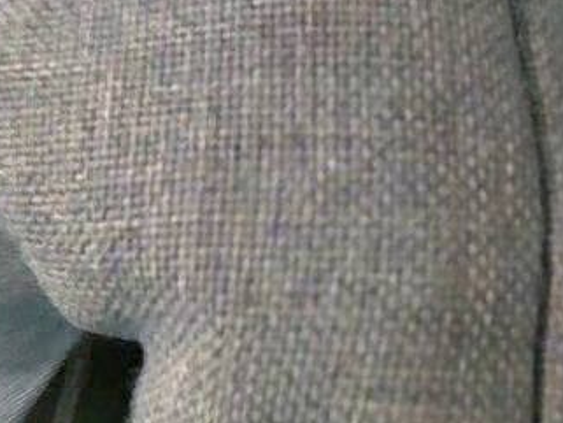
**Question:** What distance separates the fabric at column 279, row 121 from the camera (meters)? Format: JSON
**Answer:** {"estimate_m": 0.059}

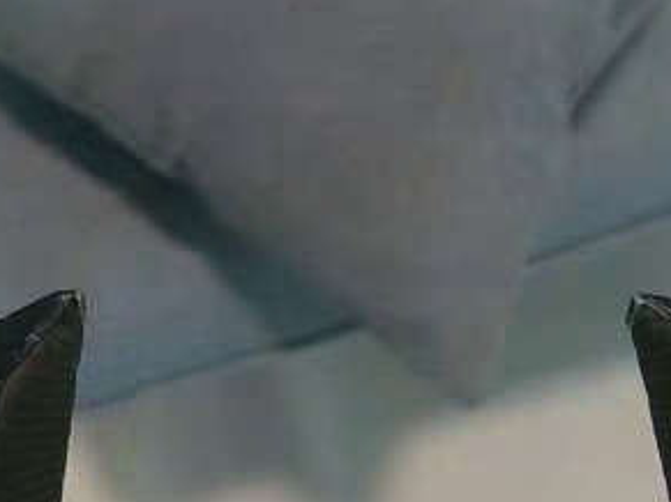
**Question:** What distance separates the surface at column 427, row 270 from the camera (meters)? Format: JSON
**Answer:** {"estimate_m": 0.306}

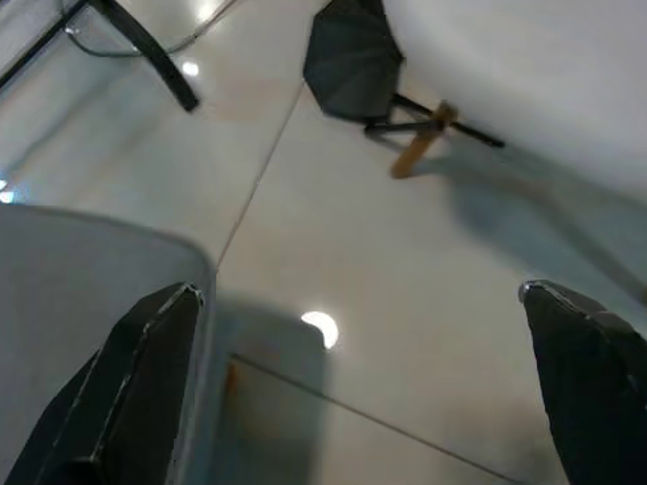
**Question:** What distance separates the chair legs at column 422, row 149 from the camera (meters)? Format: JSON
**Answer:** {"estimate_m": 0.752}

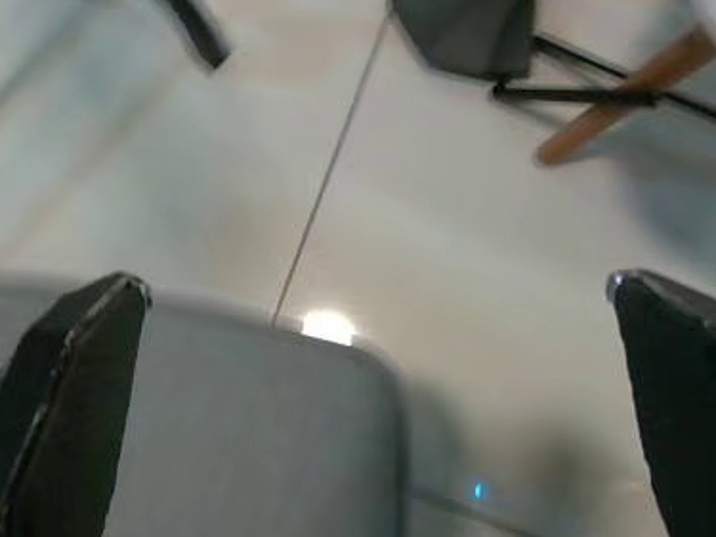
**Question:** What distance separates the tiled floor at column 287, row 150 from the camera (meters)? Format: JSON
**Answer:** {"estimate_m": 0.808}

